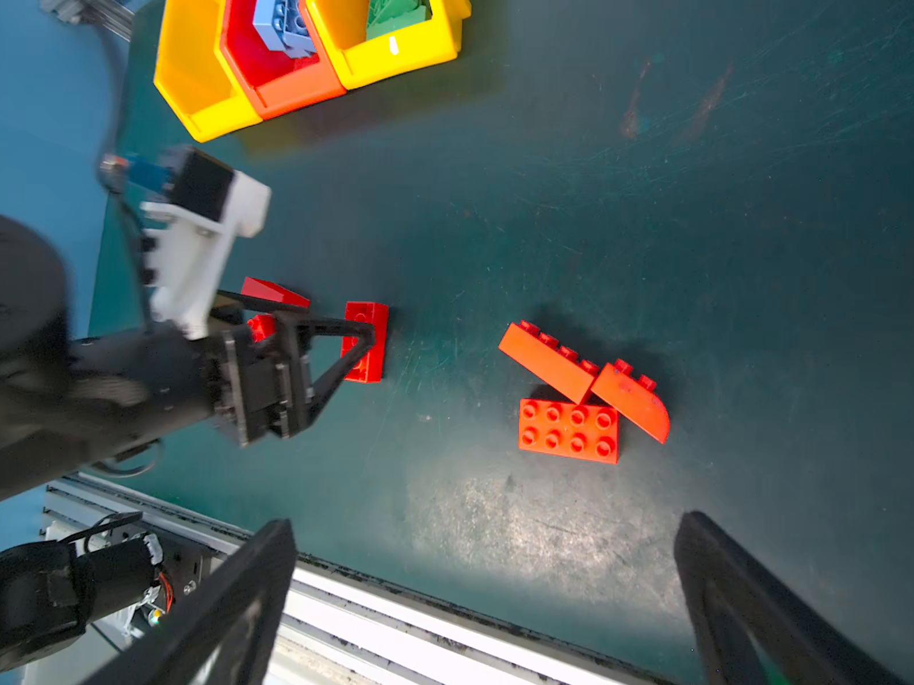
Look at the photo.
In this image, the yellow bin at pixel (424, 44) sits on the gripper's left.
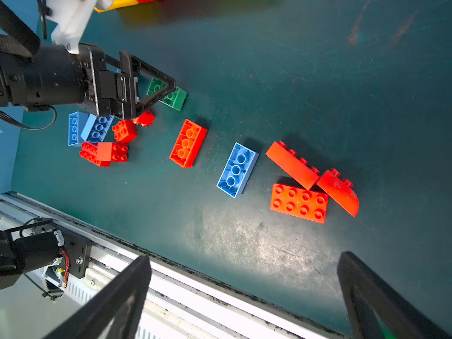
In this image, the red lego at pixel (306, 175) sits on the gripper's right.
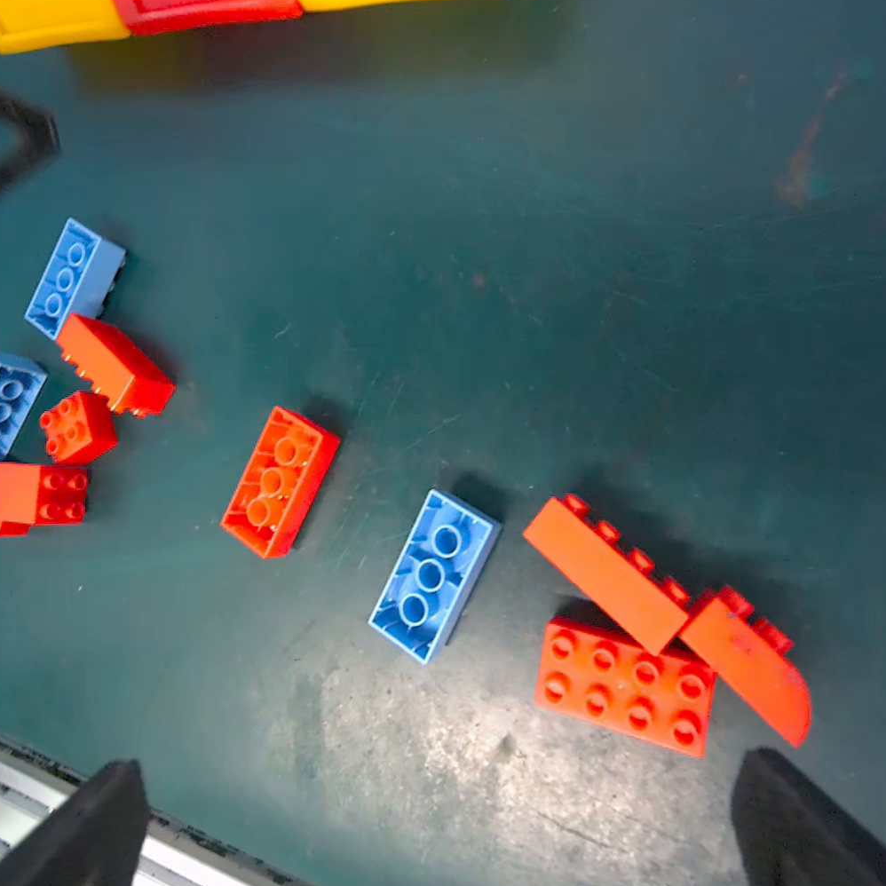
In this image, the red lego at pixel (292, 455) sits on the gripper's left.
